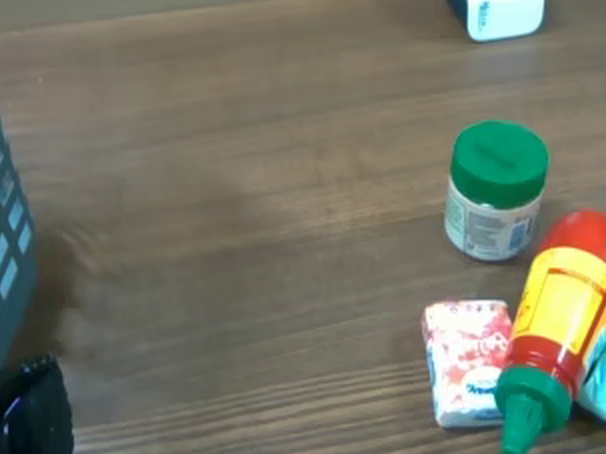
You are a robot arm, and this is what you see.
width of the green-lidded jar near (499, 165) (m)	0.064
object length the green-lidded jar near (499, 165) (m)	0.098
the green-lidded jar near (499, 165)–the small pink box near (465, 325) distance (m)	0.108
